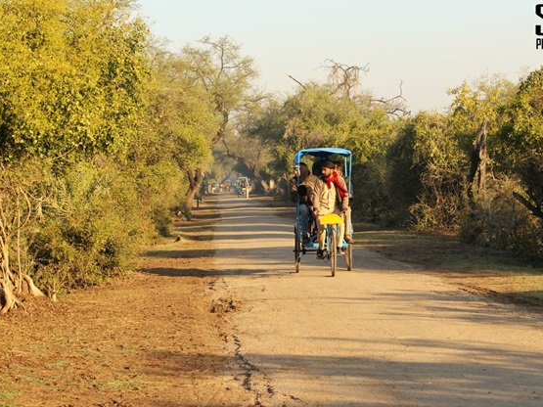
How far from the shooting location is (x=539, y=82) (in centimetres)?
2107

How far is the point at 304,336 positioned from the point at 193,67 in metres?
48.7

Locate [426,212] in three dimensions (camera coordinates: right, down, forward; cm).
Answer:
(557, 34, 2833)

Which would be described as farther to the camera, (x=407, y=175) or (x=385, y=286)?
(x=407, y=175)

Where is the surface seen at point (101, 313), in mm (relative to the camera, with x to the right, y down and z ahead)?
(-2693, 1741, 12523)

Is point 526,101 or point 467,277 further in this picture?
point 526,101

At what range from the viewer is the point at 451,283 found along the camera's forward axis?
48.4ft

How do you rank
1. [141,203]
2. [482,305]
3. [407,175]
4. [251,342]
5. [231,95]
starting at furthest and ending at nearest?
[231,95], [407,175], [141,203], [482,305], [251,342]

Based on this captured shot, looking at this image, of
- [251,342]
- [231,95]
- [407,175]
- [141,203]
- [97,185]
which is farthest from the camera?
[231,95]

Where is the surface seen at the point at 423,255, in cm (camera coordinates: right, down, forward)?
(393, 136, 2036)

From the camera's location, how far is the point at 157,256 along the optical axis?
22417 mm

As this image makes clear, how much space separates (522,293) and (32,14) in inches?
375

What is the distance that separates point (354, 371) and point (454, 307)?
4.16 m

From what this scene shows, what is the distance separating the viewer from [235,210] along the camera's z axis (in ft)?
183

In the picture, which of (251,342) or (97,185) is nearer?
(251,342)

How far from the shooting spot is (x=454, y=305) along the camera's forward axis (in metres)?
11.8

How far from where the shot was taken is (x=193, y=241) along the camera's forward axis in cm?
2811

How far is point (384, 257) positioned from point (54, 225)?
8.43m

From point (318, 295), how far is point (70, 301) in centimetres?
439

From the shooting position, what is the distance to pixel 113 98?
44.3 ft

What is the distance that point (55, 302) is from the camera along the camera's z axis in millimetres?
13713

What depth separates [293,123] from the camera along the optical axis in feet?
185

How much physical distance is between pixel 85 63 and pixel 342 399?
29.0 ft
